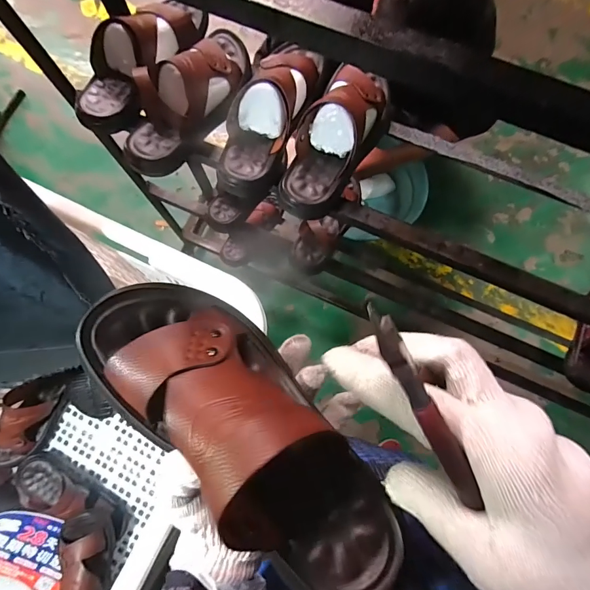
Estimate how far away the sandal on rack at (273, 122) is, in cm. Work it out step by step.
Edge pixels: (298, 46), (233, 195)
Physical span ≈ 24.6 cm
Span in pixels = √((298 - 233)² + (195 - 46)²) = 163 px
Focal length ≈ 370 px
Depth = focal length · physical span / span in pixels = 370 · 24.6 / 163 = 55.8 cm
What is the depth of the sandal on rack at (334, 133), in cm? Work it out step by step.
Edge pixels: (377, 75), (286, 210)
Physical span ≈ 24.2 cm
Span in pixels = √((377 - 286)² + (210 - 75)²) = 163 px
Depth = focal length · physical span / span in pixels = 370 · 24.2 / 163 = 54.9 cm
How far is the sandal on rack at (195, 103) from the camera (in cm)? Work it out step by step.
Edge pixels: (229, 30), (142, 174)
Physical span ≈ 25.8 cm
Span in pixels = √((229 - 142)² + (174 - 30)²) = 168 px
Depth = focal length · physical span / span in pixels = 370 · 25.8 / 168 = 56.8 cm
